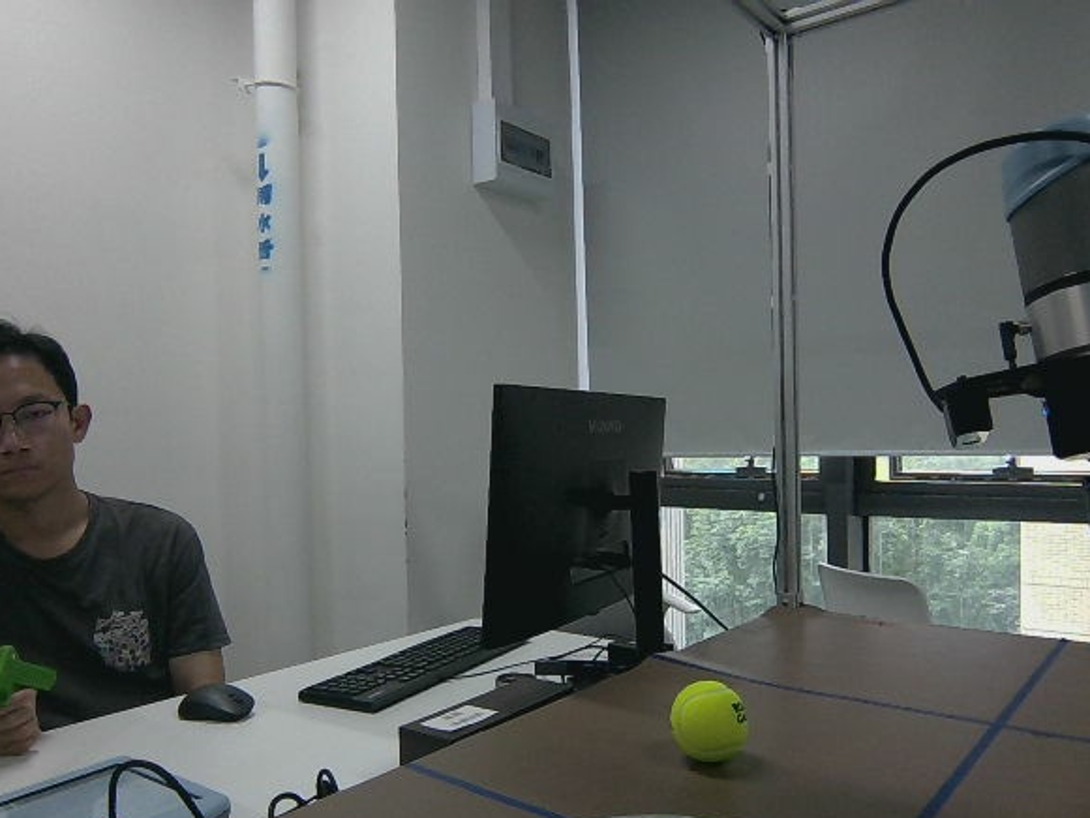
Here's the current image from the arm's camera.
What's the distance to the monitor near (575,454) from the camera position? 118.3 centimeters.
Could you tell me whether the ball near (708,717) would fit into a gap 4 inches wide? Yes.
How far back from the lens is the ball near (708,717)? 73.5 centimeters.
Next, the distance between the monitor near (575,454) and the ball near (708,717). 51.3 centimeters.
